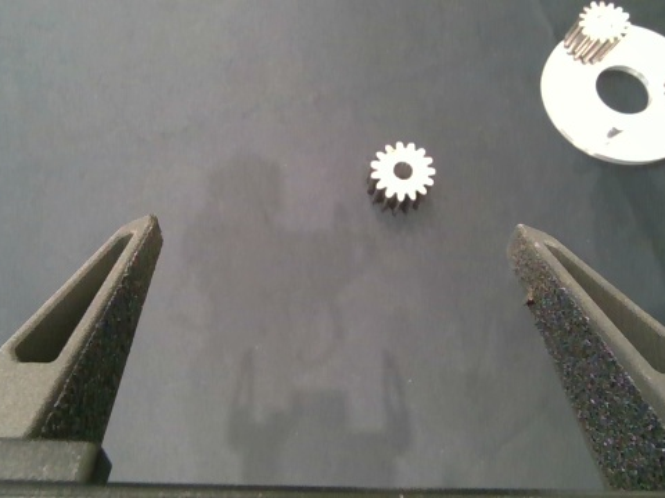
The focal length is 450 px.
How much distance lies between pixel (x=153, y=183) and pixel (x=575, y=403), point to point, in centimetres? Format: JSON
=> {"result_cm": 35.8}
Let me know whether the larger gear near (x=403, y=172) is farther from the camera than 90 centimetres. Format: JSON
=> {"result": false}
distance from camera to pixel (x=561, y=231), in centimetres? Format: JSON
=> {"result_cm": 38.8}
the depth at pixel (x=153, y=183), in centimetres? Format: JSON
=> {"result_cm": 37.7}
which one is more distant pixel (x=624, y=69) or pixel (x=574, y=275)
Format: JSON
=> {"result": "pixel (x=624, y=69)"}
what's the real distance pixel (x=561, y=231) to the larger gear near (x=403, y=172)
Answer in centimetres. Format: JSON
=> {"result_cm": 14.2}
